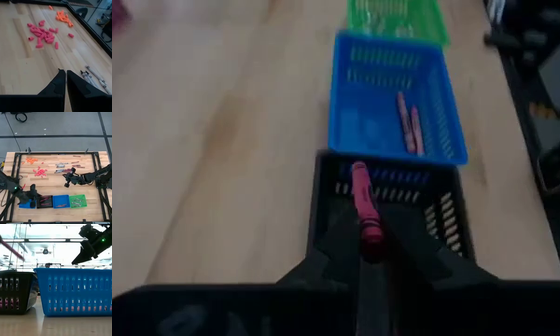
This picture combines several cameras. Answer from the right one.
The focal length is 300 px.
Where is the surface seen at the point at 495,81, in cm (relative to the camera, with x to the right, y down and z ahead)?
(21.0, -11.4, 39.1)

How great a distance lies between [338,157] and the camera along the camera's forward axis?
0.745 ft

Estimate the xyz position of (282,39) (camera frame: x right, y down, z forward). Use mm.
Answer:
(-66, -158, 374)

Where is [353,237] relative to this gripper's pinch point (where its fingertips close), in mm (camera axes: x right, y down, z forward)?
(-9, -2, -30)

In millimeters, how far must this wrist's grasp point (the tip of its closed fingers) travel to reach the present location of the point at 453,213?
136

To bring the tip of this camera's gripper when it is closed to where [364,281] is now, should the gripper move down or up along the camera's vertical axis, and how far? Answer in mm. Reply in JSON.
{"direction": "down", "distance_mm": 68}

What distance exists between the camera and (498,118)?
35.4 centimetres

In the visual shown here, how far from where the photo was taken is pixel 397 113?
33.1 cm

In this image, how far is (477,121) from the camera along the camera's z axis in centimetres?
34.7

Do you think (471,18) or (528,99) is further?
(471,18)

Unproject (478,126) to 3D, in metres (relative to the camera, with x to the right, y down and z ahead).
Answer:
(0.165, -0.048, 0.343)

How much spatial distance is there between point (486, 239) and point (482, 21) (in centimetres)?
36.8

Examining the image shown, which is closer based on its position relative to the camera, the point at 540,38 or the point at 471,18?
the point at 471,18

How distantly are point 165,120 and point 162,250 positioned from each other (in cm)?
12.8

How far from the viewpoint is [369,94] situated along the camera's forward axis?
34.0 centimetres

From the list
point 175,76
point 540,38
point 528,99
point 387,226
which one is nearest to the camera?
point 387,226

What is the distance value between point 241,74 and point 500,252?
12.40 inches

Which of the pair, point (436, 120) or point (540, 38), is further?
point (540, 38)

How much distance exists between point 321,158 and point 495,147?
21.6cm

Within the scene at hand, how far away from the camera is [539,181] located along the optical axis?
0.987 feet

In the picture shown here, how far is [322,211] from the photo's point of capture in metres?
0.225

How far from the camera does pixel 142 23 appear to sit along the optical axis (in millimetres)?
355

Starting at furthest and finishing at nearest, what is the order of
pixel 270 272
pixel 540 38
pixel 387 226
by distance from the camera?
pixel 540 38 > pixel 270 272 > pixel 387 226

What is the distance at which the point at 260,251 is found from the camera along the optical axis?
0.237m

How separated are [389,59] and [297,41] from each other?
0.123m

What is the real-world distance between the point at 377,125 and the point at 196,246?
20.2 centimetres

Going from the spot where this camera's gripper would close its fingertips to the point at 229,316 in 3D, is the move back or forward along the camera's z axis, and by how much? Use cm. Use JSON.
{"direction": "back", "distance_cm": 7.4}
